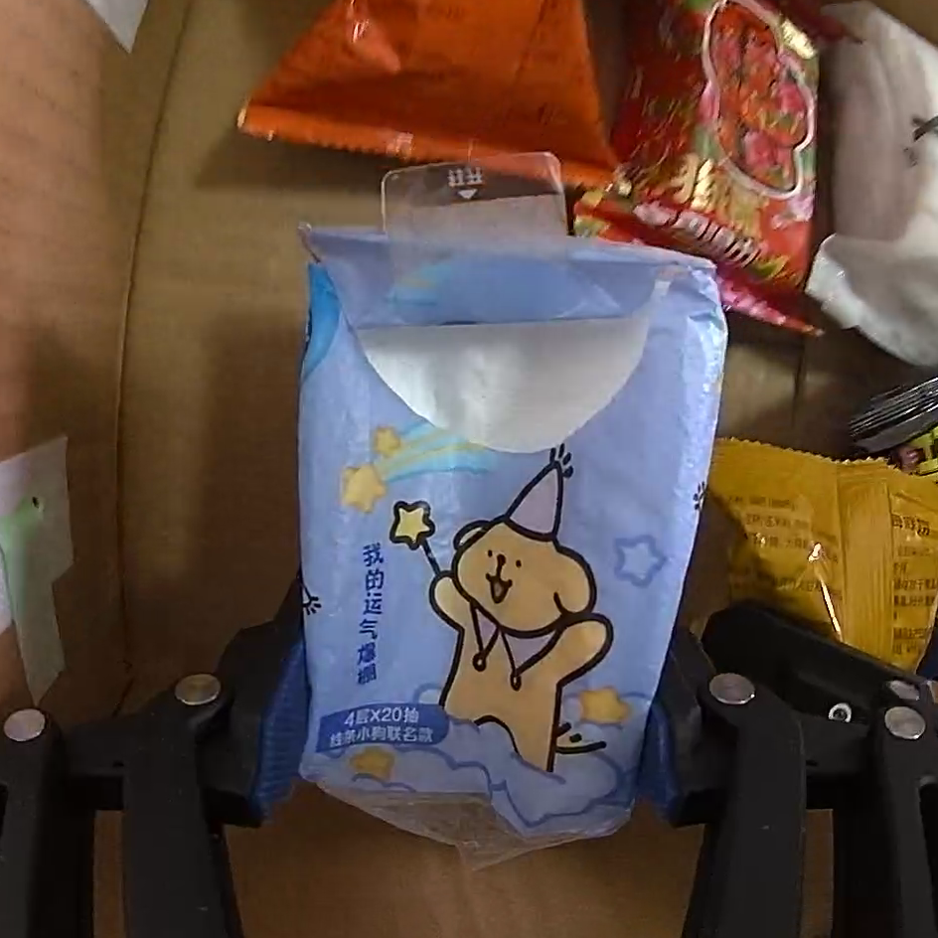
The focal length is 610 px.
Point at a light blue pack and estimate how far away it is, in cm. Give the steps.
Pixel: (507, 420)
Edge pixels: (303, 531), (692, 544)
Size in the image = sqrt((692 - 303)^2 + (544 - 531)^2) = 389 px
Real size ≈ 5.5 cm
Distance = focal length * real size / size in the image = 610 * 5.5 / 389 = 8.6 cm
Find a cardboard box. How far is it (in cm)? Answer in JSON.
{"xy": [38, 236], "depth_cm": 8.4}
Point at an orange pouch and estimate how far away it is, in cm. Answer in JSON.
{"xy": [457, 44], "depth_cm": 9.5}
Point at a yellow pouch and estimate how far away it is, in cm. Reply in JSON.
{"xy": [844, 546], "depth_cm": 11.0}
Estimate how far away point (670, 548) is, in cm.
7.7
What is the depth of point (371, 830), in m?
0.11
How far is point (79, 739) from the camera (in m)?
0.07
